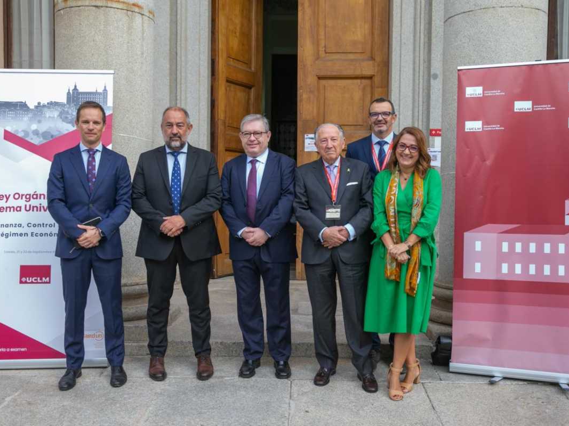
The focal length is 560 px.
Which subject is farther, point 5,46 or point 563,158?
point 5,46

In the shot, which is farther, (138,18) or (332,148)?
(138,18)

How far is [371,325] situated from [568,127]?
200 centimetres

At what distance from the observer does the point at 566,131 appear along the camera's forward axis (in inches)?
159

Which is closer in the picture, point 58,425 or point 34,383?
point 58,425

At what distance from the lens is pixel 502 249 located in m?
4.20

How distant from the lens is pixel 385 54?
7.10 m

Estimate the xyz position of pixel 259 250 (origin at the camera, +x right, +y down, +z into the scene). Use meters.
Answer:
(-0.19, 0.28, 4.18)

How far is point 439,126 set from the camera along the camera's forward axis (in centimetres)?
671

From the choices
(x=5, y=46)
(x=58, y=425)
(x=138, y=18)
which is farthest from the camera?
(x=5, y=46)

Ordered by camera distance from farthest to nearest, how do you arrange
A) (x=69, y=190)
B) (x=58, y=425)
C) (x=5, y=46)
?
(x=5, y=46) → (x=69, y=190) → (x=58, y=425)

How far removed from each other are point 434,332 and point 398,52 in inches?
141

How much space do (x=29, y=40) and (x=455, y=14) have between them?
17.5 feet

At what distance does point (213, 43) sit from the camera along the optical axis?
7.20 metres

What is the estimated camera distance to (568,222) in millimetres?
4063

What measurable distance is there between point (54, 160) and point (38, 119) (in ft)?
1.83

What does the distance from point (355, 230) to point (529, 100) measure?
5.28 feet

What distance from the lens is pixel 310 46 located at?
7.17 meters

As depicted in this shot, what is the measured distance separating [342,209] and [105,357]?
7.28 feet

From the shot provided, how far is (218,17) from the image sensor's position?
7200 millimetres

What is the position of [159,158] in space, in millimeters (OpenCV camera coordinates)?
(-934, -409, 4215)

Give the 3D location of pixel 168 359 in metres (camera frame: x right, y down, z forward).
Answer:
(-0.97, 1.22, 4.69)

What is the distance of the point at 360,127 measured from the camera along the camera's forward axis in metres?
7.15
